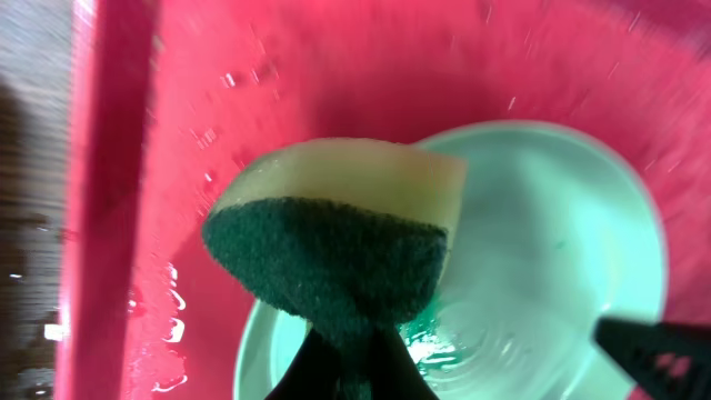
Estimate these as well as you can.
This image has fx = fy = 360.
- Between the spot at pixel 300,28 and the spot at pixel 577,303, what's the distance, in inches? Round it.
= 7
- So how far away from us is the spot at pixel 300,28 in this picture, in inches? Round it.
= 4
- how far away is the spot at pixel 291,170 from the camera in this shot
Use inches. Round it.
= 3
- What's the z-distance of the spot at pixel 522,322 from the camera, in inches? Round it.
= 7
